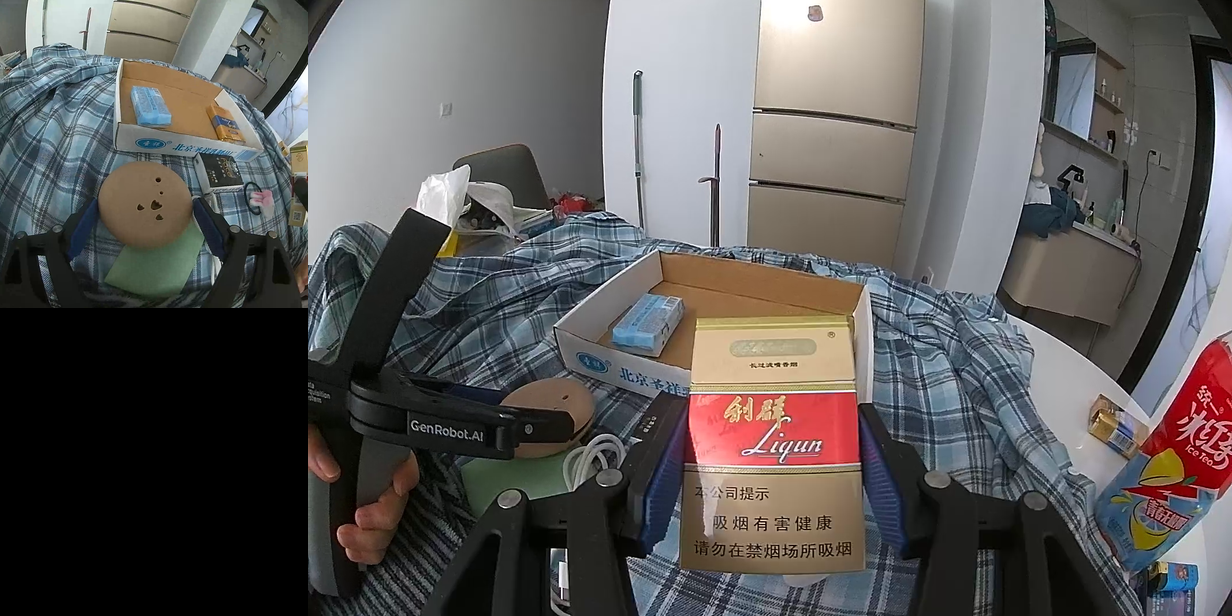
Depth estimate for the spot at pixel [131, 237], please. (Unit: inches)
3.6 inches.
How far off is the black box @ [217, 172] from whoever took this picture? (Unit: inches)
Maybe 6.2 inches.
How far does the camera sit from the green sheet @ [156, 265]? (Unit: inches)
Around 3.8 inches.
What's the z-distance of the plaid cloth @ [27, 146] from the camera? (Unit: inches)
Somewhere near 4.8 inches.
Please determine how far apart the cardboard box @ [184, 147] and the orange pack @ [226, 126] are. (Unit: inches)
5.0 inches
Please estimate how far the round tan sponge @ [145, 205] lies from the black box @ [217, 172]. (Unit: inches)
My estimate is 3.8 inches.
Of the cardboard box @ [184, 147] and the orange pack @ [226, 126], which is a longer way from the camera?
The orange pack is farther.
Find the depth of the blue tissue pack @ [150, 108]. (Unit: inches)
Maybe 6.9 inches.
